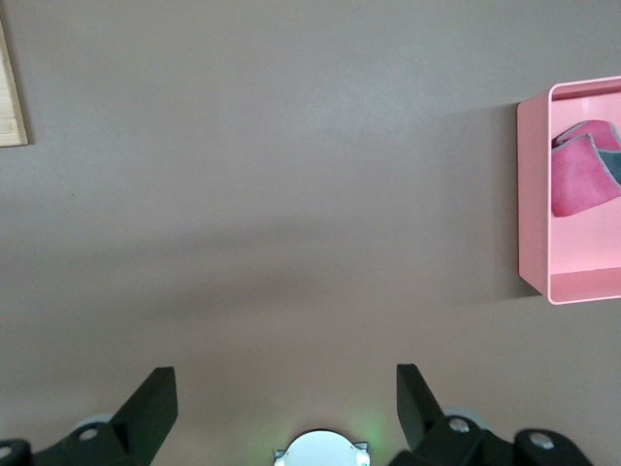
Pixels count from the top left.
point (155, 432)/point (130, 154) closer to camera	Point (155, 432)
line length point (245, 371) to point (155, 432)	60 cm
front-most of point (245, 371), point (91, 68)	Point (91, 68)
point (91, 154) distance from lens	62 cm
